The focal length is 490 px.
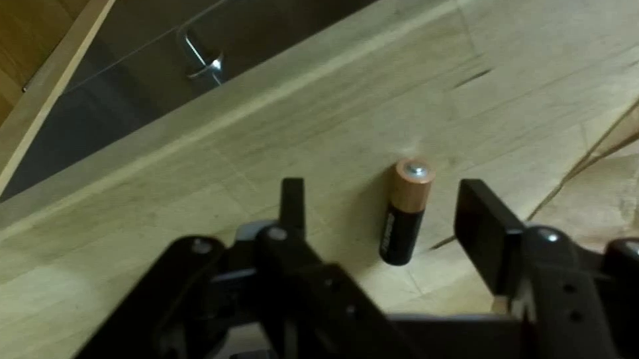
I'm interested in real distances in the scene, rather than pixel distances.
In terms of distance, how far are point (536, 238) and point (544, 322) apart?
43 mm

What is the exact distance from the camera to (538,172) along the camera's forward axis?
0.198 metres

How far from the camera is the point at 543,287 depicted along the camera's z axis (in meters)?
0.099

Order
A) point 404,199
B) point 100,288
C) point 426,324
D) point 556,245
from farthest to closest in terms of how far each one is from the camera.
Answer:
point 100,288, point 404,199, point 556,245, point 426,324

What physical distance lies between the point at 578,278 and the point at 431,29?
0.085m

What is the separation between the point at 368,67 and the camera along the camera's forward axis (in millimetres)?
158

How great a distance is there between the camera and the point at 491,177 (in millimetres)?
197

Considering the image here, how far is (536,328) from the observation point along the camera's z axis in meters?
0.088

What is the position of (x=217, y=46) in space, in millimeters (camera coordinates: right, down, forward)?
(-60, -78, 279)

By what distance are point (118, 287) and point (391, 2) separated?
0.549ft

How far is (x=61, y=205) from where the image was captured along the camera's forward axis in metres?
0.183

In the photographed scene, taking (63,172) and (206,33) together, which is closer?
(63,172)

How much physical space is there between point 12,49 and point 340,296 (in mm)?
1267

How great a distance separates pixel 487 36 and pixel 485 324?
96 mm

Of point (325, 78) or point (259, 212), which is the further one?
point (259, 212)

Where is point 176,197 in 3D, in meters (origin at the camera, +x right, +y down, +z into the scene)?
(-0.055, 0.007, 0.185)

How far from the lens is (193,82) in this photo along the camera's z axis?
0.916ft

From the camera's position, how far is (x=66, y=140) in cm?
32.1

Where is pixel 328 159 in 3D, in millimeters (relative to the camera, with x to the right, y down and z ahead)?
(3, -8, 181)

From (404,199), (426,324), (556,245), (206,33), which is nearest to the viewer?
(426,324)

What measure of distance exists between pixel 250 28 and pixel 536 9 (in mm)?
159

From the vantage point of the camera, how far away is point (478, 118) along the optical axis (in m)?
0.176
